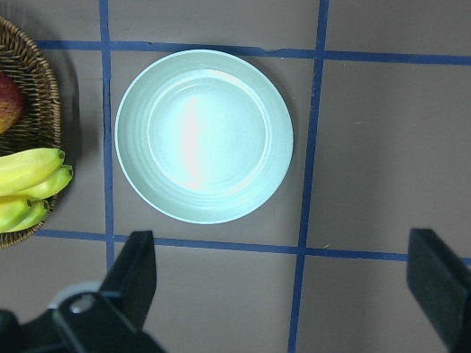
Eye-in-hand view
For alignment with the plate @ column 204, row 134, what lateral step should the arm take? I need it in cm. 7.1 left
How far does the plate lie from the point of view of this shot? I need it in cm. 48.4
